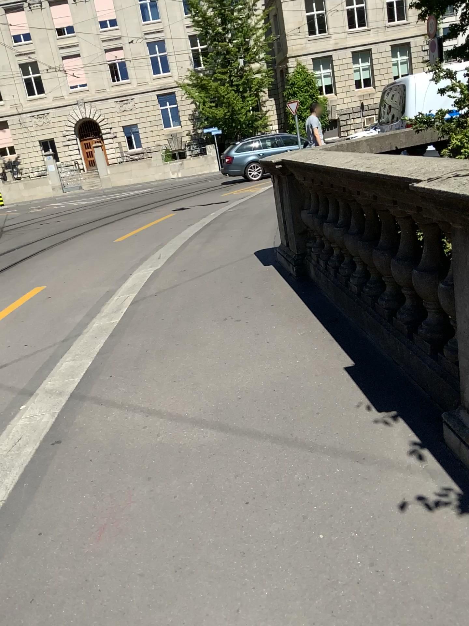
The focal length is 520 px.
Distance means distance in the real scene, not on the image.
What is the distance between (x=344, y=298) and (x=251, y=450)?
1.71 m

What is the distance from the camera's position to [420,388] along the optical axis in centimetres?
247

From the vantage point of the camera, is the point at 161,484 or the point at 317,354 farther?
the point at 317,354

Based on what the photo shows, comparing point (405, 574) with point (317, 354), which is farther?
point (317, 354)

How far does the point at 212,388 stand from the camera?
2.99 meters

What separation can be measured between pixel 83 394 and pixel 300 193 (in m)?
2.51

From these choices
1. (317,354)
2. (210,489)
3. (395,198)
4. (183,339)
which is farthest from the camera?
(183,339)

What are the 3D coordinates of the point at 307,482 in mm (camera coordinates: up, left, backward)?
(-674, -286, -2059)

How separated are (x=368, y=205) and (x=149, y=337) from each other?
1.95 meters

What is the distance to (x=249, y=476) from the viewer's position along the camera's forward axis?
7.10 feet

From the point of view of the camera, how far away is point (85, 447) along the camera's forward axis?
8.68ft

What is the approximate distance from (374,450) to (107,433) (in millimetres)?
1371

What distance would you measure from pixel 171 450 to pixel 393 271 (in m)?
1.45

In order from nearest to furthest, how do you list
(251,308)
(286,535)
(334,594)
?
(334,594), (286,535), (251,308)

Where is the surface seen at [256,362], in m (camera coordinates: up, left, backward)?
(-0.31, -0.13, -3.22)

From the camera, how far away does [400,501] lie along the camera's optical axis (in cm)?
187

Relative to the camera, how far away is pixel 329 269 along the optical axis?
4.08 metres

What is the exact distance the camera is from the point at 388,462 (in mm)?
2080

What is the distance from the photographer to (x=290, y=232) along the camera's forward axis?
4852 millimetres

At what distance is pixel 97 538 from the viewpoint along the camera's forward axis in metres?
1.99

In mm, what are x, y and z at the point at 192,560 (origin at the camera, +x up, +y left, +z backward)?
(-857, 146, -1794)

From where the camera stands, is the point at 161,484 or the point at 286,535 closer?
the point at 286,535

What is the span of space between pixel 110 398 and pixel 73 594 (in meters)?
1.43
